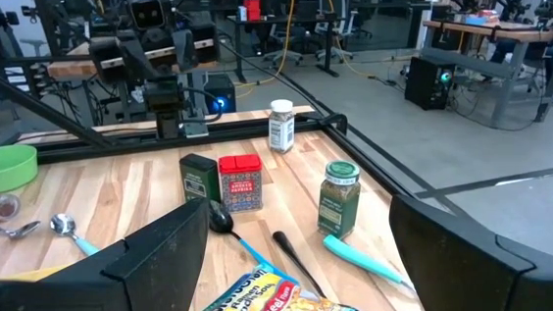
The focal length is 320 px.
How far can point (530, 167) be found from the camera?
236.9 cm

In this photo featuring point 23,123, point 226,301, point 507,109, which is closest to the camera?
point 226,301

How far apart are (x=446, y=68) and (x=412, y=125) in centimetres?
73.7

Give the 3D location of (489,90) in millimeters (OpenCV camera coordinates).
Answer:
(2116, -642, 3149)

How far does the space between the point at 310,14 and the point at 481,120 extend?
2572 mm

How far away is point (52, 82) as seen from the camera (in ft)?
5.317

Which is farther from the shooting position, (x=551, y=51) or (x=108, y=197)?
(x=551, y=51)

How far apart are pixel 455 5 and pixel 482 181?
2.253 m

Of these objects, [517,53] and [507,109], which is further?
[507,109]

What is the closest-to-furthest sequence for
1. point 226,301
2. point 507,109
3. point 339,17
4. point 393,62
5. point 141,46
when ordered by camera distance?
point 226,301 → point 141,46 → point 507,109 → point 339,17 → point 393,62

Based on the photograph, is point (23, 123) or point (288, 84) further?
point (288, 84)

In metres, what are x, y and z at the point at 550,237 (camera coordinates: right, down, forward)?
(1.487, 0.447, 1.706)

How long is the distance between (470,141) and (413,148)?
0.567 metres

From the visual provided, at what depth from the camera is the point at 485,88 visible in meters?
3.171

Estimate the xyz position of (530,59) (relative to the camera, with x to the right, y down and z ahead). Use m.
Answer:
(2.338, -0.882, 2.914)

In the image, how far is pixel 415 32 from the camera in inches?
214.95

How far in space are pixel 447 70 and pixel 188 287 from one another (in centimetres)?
374.5

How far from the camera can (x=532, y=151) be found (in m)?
2.596

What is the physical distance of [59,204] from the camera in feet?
1.743

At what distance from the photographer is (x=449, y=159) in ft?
8.125

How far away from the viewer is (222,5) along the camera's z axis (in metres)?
4.103

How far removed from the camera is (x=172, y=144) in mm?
718

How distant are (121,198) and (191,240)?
1.712ft
